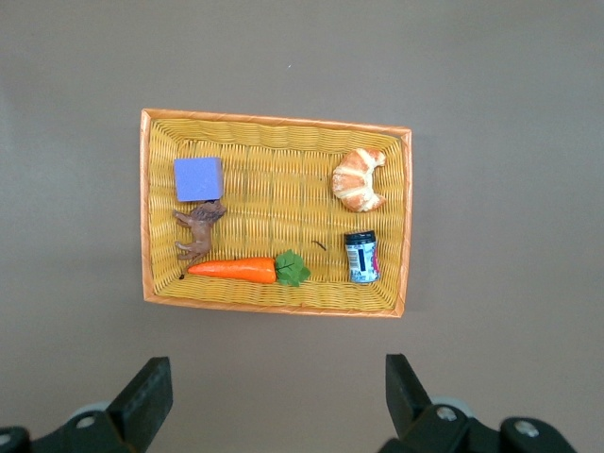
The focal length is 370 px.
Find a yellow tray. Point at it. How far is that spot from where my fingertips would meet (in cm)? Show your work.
Where the fingertips would meet: pixel (280, 360), depth ≈ 16.4 cm
Yellow tray: pixel (151, 217), depth ≈ 52.5 cm
Ahead = object depth - fingertip depth = 52.5 - 16.4 = 36.1 cm
Right of the fingertips ≈ -20.9 cm
Down from the fingertips ≈ -7.5 cm
Straight-line distance = √(ahead² + right² + down²) = √(36.1² + (-20.9)² + (-7.5)²) = 42.4 cm
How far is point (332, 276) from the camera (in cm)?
59.9
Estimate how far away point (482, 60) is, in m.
0.585
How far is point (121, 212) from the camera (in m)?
0.583
